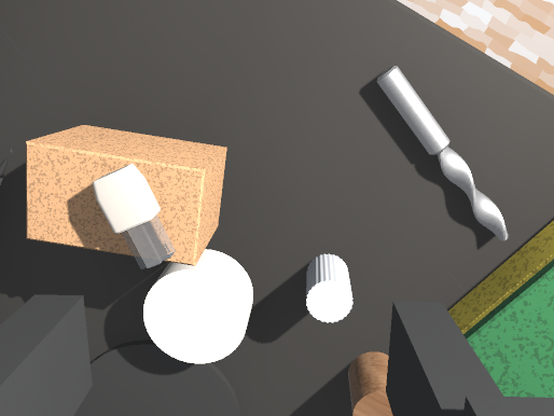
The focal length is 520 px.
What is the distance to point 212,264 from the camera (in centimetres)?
22.1

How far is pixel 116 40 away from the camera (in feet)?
0.70

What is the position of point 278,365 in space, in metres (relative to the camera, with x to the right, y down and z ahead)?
(0.001, 0.077, 0.251)

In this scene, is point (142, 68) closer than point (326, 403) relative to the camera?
Yes

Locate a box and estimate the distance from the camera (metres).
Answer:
[102,152], 0.179 metres

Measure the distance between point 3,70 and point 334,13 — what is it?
5.49 inches

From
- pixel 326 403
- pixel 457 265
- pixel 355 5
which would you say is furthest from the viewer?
pixel 326 403

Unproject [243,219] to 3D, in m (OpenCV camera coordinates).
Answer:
(-0.015, 0.005, 0.231)

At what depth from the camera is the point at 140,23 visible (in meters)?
0.21

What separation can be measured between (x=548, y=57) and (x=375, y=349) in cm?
70.2

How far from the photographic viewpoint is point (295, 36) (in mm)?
208

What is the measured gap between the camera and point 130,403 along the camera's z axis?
0.26m

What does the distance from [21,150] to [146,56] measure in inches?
2.79

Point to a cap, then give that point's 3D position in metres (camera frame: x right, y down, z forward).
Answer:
(328, 289), at (0.020, 0.033, 0.206)

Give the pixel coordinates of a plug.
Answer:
(134, 215)

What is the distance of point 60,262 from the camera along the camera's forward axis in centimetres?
24.3

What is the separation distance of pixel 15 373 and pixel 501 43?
83.2cm

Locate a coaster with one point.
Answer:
[157,415]

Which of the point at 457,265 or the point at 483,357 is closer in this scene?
the point at 483,357

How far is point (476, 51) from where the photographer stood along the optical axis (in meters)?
0.21

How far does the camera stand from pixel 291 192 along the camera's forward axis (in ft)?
0.74

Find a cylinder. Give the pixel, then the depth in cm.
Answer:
(199, 308), 21.8 cm
